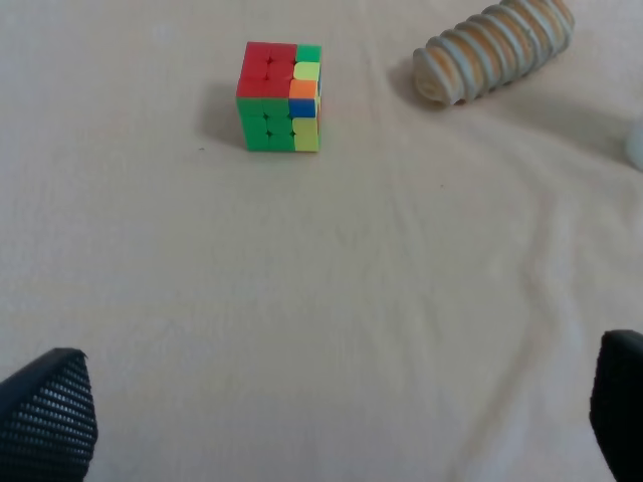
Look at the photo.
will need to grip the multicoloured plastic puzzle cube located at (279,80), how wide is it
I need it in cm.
5.7 cm.

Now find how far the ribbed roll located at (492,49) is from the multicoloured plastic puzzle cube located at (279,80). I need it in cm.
16.9 cm.

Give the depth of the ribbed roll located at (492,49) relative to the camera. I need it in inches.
18.6 in.

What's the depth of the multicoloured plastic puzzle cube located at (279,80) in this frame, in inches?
16.9 in.

